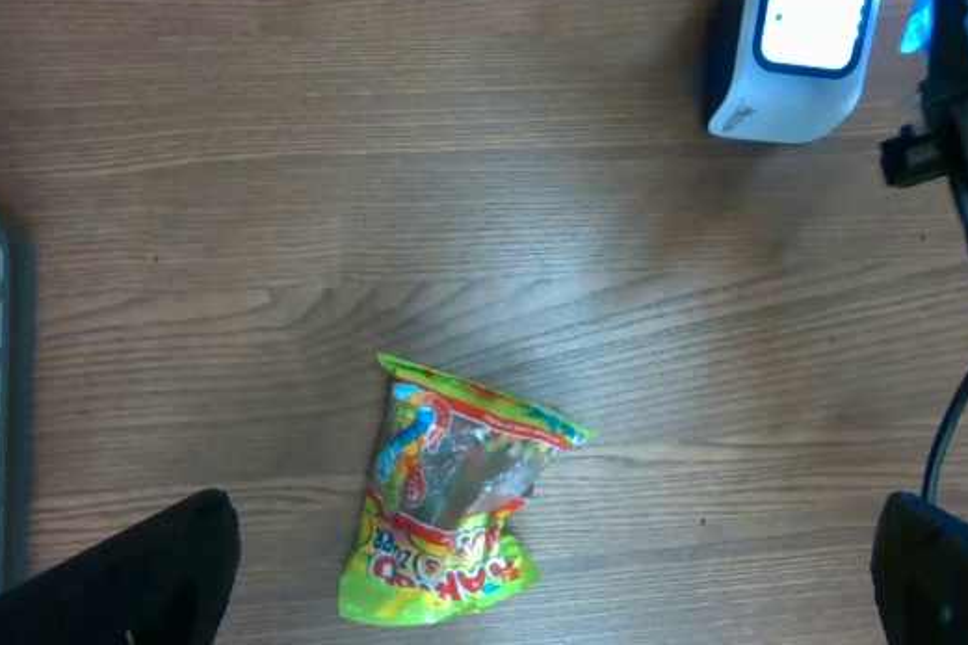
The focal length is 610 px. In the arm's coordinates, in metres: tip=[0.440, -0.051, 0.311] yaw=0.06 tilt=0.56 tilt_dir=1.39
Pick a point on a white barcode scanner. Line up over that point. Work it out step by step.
White barcode scanner: at (794, 25)
Spot straight below the gripper: (477, 402)
Gap right in the picture ≈ 0.192 m
Gap up in the picture ≈ 0.237 m
Picture right, in the arm's axes = (cos(yaw), sin(yaw)) = (cos(0.06), sin(0.06)) = (0.998, 0.060)
Picture up, in the arm's axes = (-sin(yaw), cos(yaw)) = (-0.060, 0.998)
Move = gap right × picture right + gap up × picture up = 0.192 × (0.998, 0.060) + 0.237 × (-0.060, 0.998) = (0.177, 0.248) m
New position = tip + move = (0.440, -0.051) + (0.177, 0.248) = (0.617, 0.197) m
Length of the move = √(0.177² + 0.248²) = 0.305 m
Lined up before the move (within 0.02 m)? 0.305 ≥ 0.02, so no
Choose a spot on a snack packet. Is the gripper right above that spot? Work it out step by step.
Snack packet: at (472, 441)
Spot straight below the gripper: (477, 402)
Gap right in the picture ≈ -0.002 m
Gap up in the picture ≈ -0.023 m
Picture right, in the arm's axes = (cos(yaw), sin(yaw)) = (cos(0.06), sin(0.06)) = (0.998, 0.060)
Picture up, in the arm's axes = (-sin(yaw), cos(yaw)) = (-0.060, 0.998)
Move = gap right × picture right + gap up × picture up = -0.002 × (0.998, 0.060) + (-0.023) × (-0.060, 0.998) = (-0.001, -0.023) m
New position = tip + move = (0.440, -0.051) + (-0.001, -0.023) = (0.439, -0.074) m
Length of the move = √((-0.001)² + (-0.023)²) = 0.023 m
Lined up (within 0.02 m)? 0.023 ≥ 0.02, so no
